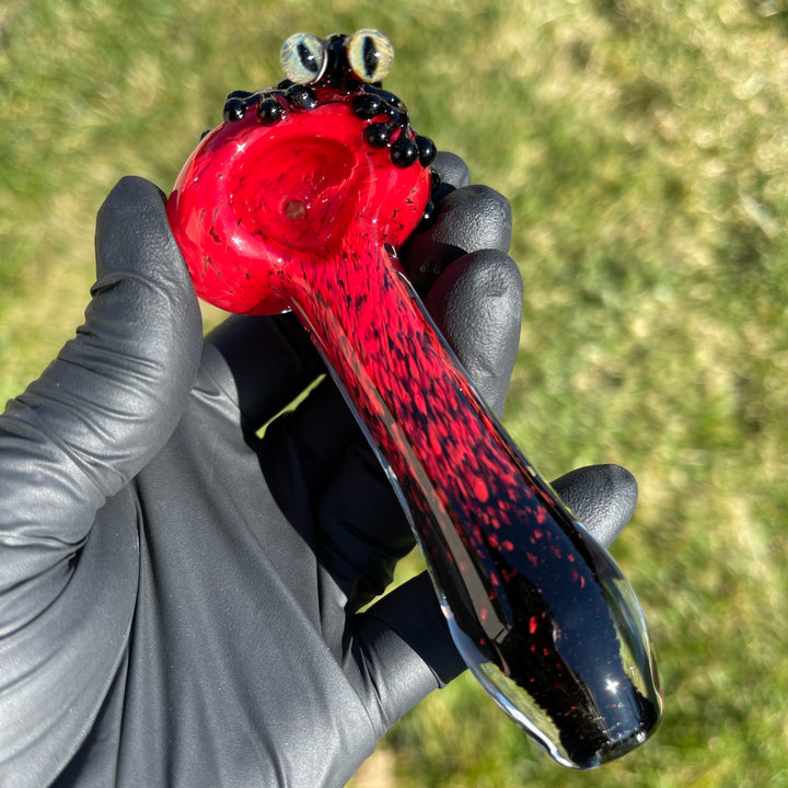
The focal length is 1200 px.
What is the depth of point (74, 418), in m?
0.192
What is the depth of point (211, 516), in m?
0.211
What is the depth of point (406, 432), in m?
0.189
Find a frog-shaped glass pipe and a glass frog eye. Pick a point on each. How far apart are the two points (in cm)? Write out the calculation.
Frog-shaped glass pipe: at (408, 391), depth: about 18.9 cm
Glass frog eye: at (370, 55), depth: about 18.2 cm
Offset in the image plane: about 5.1 cm
Depth offset = 18.9 - 18.2 = 0.7 cm
Straight-line distance = sqrt(offset in the image plane^2 + depth offset^2) = sqrt(5.1^2 + 0.7^2) = 5.1 cm
